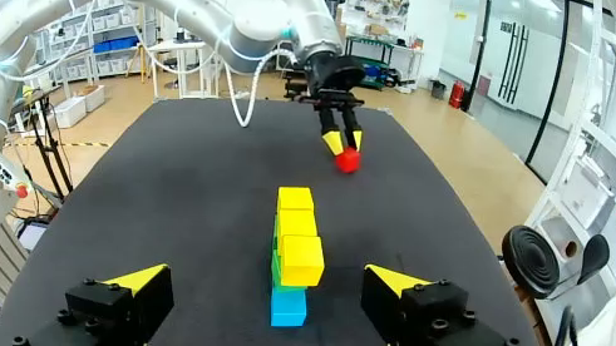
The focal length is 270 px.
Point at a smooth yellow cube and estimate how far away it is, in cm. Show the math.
Pixel: (295, 198)
Edges: (279, 199), (311, 199)
Size in pixels = 311 - 279 = 32 px
Physical size: about 3.1 cm
Depth = focal length * physical size / size in pixels = 270 * 3.1 / 32 = 26.2 cm
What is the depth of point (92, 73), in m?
3.47
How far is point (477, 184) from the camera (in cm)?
183.1
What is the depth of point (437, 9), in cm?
348.1
